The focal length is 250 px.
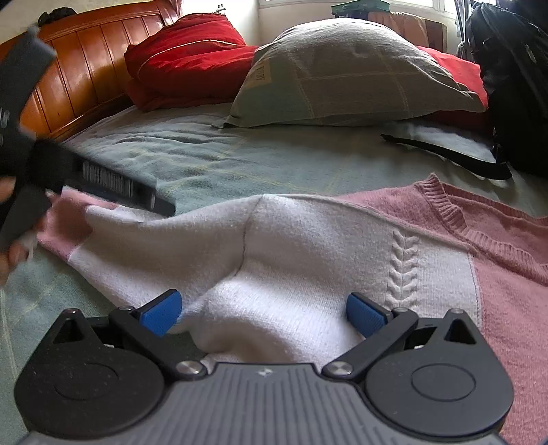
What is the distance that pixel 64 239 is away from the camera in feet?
0.683

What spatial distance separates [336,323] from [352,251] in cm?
5.0

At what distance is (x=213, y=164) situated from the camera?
30.9 centimetres

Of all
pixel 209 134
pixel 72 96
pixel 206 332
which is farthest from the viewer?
pixel 72 96

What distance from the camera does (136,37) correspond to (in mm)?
820

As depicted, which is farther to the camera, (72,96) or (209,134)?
(72,96)

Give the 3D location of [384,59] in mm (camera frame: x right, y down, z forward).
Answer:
(194, -286, 306)

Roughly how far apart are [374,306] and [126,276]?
16.1cm

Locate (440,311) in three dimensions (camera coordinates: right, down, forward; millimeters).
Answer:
(103, 45, 118)

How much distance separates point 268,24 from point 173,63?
1829 mm

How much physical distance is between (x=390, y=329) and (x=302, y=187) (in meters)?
0.192

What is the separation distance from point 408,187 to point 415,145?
0.141 m

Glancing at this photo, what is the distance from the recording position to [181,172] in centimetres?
30.3

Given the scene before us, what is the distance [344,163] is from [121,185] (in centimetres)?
23.4

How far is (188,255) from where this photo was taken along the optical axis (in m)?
0.164

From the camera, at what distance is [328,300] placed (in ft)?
0.467

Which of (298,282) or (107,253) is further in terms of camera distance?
(107,253)

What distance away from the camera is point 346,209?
6.93 inches

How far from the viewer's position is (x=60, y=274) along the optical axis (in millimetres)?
180

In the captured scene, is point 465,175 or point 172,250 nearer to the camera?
point 172,250

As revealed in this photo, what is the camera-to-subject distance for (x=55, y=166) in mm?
101

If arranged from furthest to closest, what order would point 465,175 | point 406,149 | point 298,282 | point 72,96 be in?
point 72,96
point 406,149
point 465,175
point 298,282

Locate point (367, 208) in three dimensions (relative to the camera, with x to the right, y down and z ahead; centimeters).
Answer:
(7.7, -2.0, 18.0)
